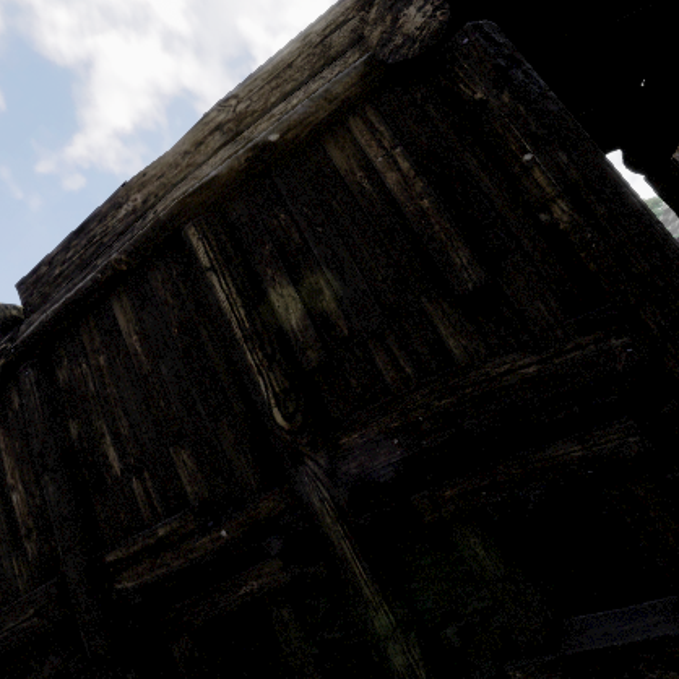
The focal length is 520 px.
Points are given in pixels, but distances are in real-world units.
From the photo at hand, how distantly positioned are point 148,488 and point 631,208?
4040 millimetres

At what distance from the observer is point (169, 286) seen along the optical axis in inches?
176

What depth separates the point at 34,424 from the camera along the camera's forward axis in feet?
15.6

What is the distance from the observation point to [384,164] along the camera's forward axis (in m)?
3.74

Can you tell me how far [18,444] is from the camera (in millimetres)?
4995

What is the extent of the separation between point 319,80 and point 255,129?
0.61 m

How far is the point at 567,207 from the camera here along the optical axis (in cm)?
318

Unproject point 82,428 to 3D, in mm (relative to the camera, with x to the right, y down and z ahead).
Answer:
(-2371, 817, 4648)

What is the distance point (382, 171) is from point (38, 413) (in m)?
3.79

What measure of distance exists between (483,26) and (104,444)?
14.2 feet

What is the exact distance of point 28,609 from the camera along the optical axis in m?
4.59

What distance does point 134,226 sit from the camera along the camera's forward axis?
183 inches

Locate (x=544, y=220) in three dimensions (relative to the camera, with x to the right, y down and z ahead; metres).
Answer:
(1.26, -0.73, 3.30)

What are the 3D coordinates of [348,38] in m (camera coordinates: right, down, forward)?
(0.06, -2.21, 3.98)

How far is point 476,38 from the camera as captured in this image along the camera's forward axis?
349 cm

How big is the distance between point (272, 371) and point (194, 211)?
1564 mm

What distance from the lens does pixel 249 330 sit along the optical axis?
155 inches

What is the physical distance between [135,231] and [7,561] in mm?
3471
